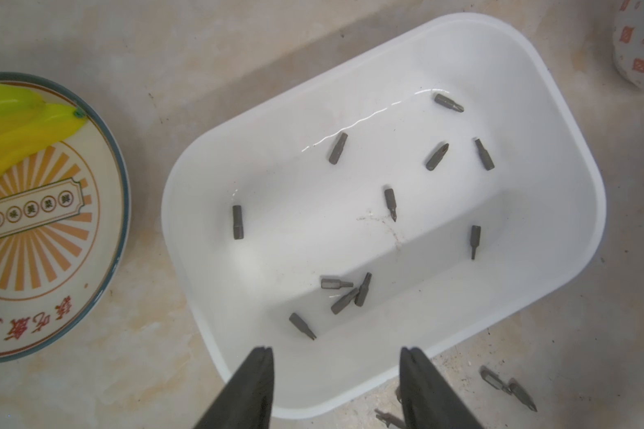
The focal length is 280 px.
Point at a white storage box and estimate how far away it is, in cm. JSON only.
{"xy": [542, 152], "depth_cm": 17.0}
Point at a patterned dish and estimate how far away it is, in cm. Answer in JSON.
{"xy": [32, 238], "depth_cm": 21.1}
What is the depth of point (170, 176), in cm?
15.8
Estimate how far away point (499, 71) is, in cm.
16.8
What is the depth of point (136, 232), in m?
0.216
